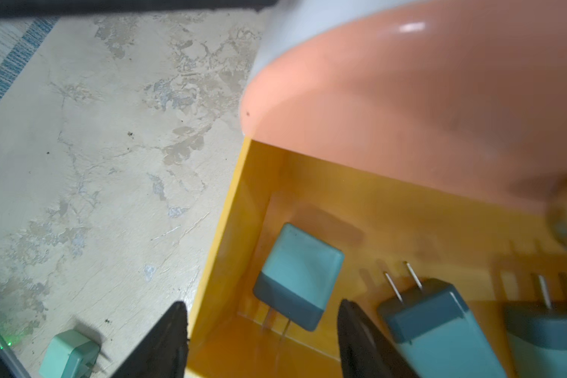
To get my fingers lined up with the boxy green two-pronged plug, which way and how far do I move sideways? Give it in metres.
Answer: left by 0.208
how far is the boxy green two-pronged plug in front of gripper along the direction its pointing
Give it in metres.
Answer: 0.096
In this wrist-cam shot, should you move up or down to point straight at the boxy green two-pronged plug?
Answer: down
